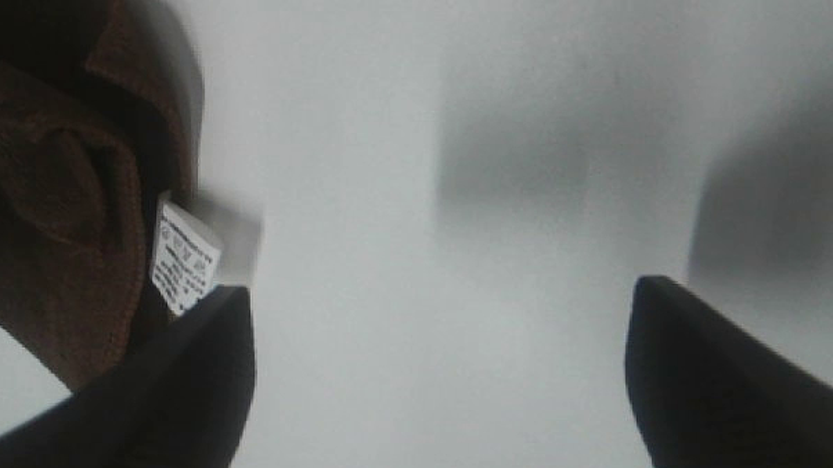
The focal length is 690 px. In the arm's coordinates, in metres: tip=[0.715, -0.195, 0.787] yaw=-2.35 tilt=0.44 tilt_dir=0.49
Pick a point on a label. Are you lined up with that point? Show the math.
Label: at (187, 252)
Where the gripper would land: (510, 247)
Error right in the picture ≈ -0.097 m
Error up in the picture ≈ -0.017 m
Picture right, in the arm's axes = (cos(yaw), sin(yaw)) = (cos(-2.35), sin(-2.35)) = (-0.703, -0.711)
Picture up, in the arm's axes = (-sin(yaw), cos(yaw)) = (0.711, -0.703)
Move = error right · picture right + error up · picture up = -0.097 · (-0.703, -0.711) + (-0.017) · (0.711, -0.703) = (0.056, 0.081) m
New position = tip + move = (0.715, -0.195) + (0.056, 0.081) = (0.771, -0.114) m
Distance to move = √(0.056² + 0.081²) = 0.098 m
Lined up (within 0.02 m)? 0.098 ≥ 0.02, so no
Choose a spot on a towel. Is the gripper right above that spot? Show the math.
Towel: at (61, 193)
Where the gripper would land: (510, 247)
Error right in the picture ≈ -0.149 m
Error up in the picture ≈ -0.007 m, after correcting for the viewing angle (in raw pixels, the point is above the landing spot)
Picture right, in the arm's axes = (cos(yaw), sin(yaw)) = (cos(-2.35), sin(-2.35)) = (-0.703, -0.711)
Picture up, in the arm's axes = (-sin(yaw), cos(yaw)) = (0.711, -0.703)
Move = error right · picture right + error up · picture up = -0.149 · (-0.703, -0.711) + (-0.007) · (0.711, -0.703) = (0.100, 0.111) m
New position = tip + move = (0.715, -0.195) + (0.100, 0.111) = (0.815, -0.084) m
Distance to move = √(0.100² + 0.111²) = 0.149 m
Lined up (within 0.02 m)? 0.149 ≥ 0.02, so no
